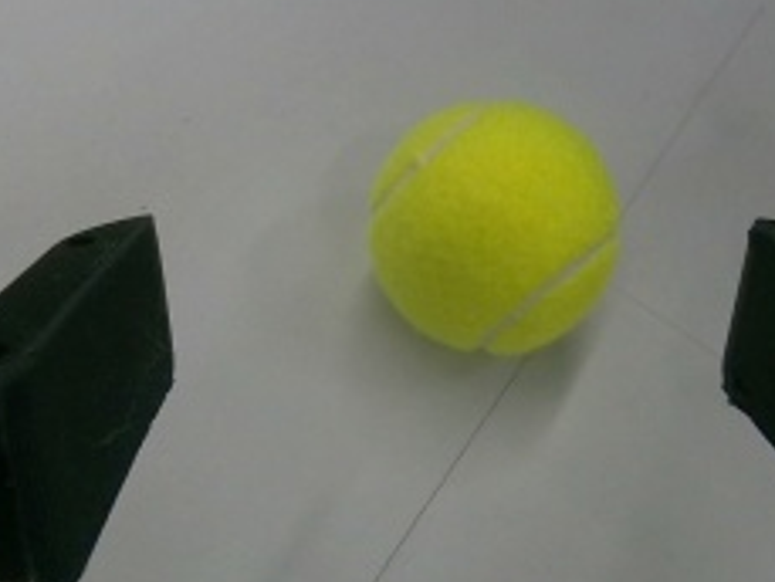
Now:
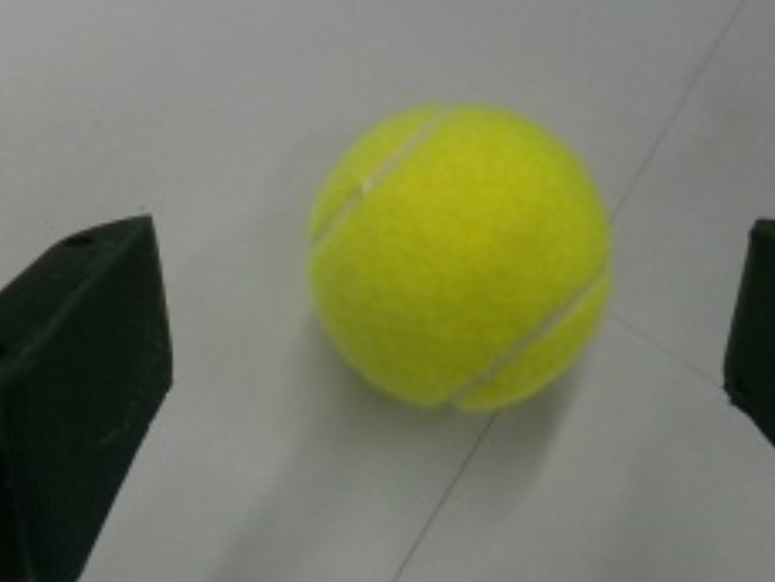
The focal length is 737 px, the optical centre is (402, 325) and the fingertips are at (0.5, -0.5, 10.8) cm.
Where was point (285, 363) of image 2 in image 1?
[342, 317]
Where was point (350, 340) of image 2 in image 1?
[403, 286]
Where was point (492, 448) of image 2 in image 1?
[517, 394]
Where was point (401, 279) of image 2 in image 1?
[448, 231]
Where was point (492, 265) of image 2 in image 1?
[521, 221]
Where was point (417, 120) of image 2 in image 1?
[462, 110]
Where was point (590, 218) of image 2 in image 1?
[602, 190]
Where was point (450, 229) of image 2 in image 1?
[489, 191]
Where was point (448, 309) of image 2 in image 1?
[486, 256]
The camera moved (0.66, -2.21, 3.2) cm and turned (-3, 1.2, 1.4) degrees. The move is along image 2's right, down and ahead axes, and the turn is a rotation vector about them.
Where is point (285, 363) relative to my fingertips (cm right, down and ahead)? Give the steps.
Same point in image 1: (342, 317)
Lens distortion: small
Without the rotation = (342, 317) rotated by (3, -1.2, -1.4) degrees = (326, 280)
Shift in y = 280 - 363 = -83 px
Pixels from centre = 280 - 325 = -45 px
Depth = (focal length × move down - pixels from centre × move ahead) / shift = (737 × (-2.21) - (-45) × 3.2) / (-83) = (-1628.77 - (-144)) / (-83) = -1484.77 / (-83) = 17.9 cm
Right of the camera = (x - centre x) × depth / focal length = (285 - 402) × 17.9 / 737 = -2.8 cm
Down from the camera = (y - centre y) × depth / focal length = (363 - 325) × 17.9 / 737 = 0.9 cm
Offset = (right, down, depth) - fingertips = (-2.8, 0.9, 17.9) - (0.5, -0.5, 10.8) = (-3.3, 1.4, 7.1) cm
Between the fingers? no
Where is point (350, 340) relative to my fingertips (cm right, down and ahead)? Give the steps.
Same point in image 1: (403, 286)
Lens distortion: small
Without the rotation = (403, 286) rotated by (3, -1.2, -1.4) degrees = (386, 247)
Shift in y = 247 - 340 = -93 px
Pixels from centre = 247 - 325 = -78 px
Depth = (focal length × move down - pixels from centre × move ahead) / shift = (737 × (-2.21) - (-78) × 3.2) / (-93) = (-1628.77 - (-249.6)) / (-93) = -1379.17 / (-93) = 14.8 cm
Right of the camera = (x - centre x) × depth / focal length = (350 - 402) × 14.8 / 737 = -1.0 cm
Down from the camera = (y - centre y) × depth / focal length = (340 - 325) × 14.8 / 737 = 0.3 cm
Offset = (right, down, depth) - fingertips = (-1.0, 0.3, 14.8) - (0.5, -0.5, 10.8) = (-1.5, 0.8, 4.0) cm
Between the fingers? no
